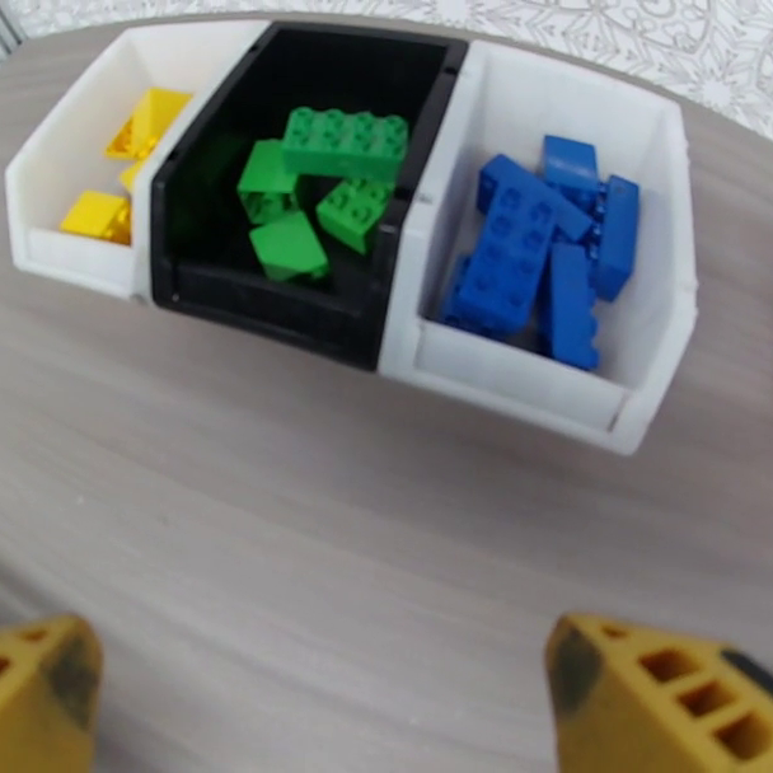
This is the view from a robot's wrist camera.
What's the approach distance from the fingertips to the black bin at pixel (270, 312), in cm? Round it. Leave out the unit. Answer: 17
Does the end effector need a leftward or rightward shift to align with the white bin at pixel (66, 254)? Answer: left
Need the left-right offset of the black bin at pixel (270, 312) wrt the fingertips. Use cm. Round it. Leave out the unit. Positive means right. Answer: -3
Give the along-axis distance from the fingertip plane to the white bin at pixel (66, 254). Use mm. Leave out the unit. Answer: 217
